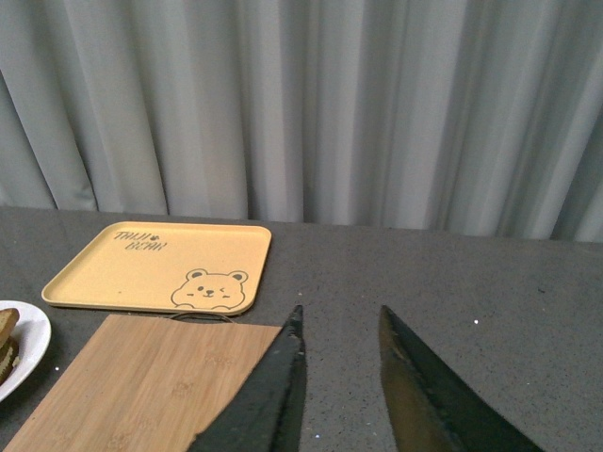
> How far left/right, up/down and in/out from the fingertips is the cutting board located at [149, 380] in centimeters?
About 17.4cm to the left, 27.3cm down and 19.1cm forward.
